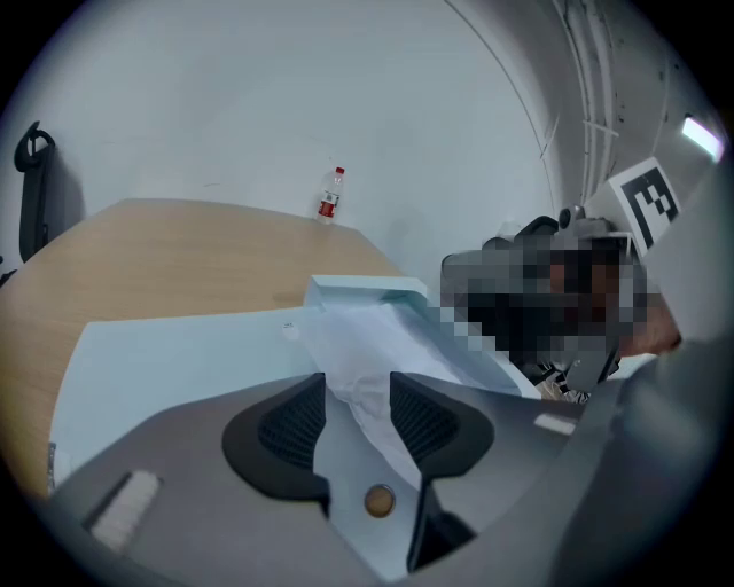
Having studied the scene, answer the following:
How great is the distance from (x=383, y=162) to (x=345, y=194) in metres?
0.22

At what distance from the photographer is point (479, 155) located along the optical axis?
2.593 feet

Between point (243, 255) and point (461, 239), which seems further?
point (461, 239)

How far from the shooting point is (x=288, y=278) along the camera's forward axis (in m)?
0.29

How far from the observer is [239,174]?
0.47 m

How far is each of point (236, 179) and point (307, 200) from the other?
28.3 cm

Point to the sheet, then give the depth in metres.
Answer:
(368, 345), 0.220 metres

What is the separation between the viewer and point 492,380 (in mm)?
203

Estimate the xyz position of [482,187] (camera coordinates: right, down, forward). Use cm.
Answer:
(82.1, -71.6, 95.9)

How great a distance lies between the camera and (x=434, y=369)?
221 millimetres

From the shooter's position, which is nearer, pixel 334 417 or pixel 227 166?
pixel 334 417

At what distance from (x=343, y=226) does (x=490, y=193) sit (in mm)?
1147

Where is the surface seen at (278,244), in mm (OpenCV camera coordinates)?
(-207, -110, 386)

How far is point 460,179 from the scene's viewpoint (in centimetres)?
85.6

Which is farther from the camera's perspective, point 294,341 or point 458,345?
point 458,345

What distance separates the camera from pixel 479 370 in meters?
0.22

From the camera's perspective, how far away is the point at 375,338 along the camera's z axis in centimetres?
23.4

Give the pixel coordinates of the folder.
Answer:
(173, 355)

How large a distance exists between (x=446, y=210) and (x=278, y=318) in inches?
44.11
